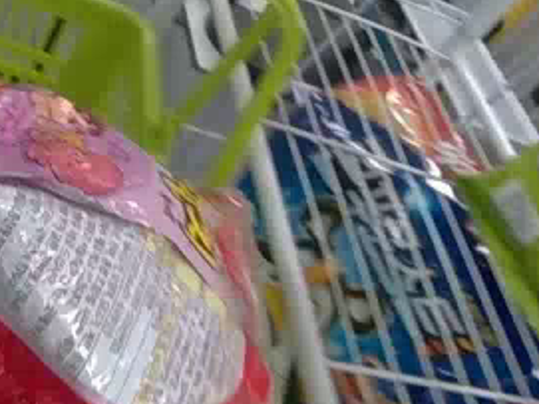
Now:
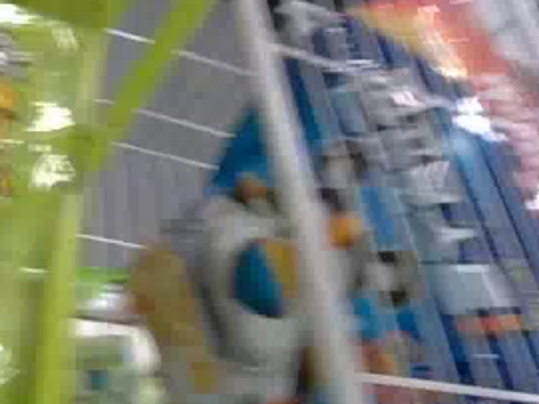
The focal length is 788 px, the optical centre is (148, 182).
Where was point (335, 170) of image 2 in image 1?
[316, 223]
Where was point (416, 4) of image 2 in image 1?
[387, 85]
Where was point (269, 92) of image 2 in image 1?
[257, 154]
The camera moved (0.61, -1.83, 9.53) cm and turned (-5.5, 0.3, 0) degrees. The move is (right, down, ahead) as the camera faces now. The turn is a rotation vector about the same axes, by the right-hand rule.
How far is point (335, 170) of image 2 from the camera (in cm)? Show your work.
Same point in image 1: (316, 223)
Lens distortion: small
With the camera's turn undone = (316, 223) rotated by (5.5, -0.3, 0) degrees = (312, 147)
Disparity in x = 312 - 335 = -23 px
Pixels from centre = 312 - 148 = 164 px
Depth = (focal length × move right - pixels from centre × move ahead) / disparity = (788 × 0.61 - 164 × 9.53) / (-23) = (480.68 - 1562.92) / (-23) = -1082.24 / (-23) = 47.1 cm
